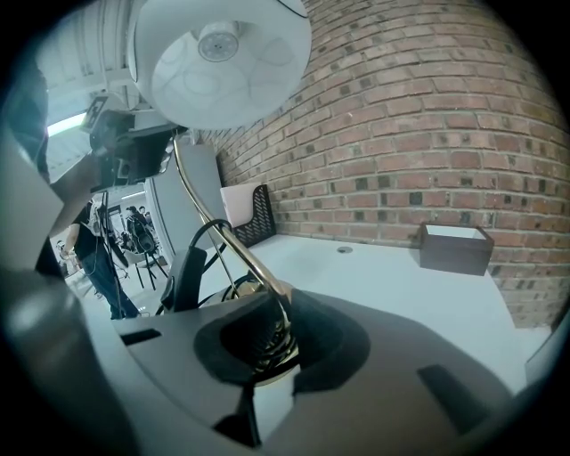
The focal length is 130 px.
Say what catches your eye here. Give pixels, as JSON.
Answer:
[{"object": "shade", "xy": [223, 57]}]

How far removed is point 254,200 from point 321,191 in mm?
358

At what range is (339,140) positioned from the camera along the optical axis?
417 mm

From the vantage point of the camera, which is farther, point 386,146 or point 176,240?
point 176,240

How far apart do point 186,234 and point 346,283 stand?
99.5 cm

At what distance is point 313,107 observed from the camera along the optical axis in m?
0.42

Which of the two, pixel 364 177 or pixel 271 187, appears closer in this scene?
pixel 364 177

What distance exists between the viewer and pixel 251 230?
0.70 m

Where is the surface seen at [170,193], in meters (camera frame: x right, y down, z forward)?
(-0.764, -0.221, 0.717)

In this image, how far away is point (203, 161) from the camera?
86.8 centimetres

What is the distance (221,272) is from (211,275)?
4.2 cm

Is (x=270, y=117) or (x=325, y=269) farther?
(x=270, y=117)

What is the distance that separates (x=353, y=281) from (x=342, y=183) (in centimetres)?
34.7

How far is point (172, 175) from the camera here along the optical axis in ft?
2.33

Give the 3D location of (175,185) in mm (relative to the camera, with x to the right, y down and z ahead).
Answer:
(-743, -279, 739)

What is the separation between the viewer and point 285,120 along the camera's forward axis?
0.52 metres

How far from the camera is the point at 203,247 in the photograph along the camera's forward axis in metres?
0.91

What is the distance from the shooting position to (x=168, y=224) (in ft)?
2.37
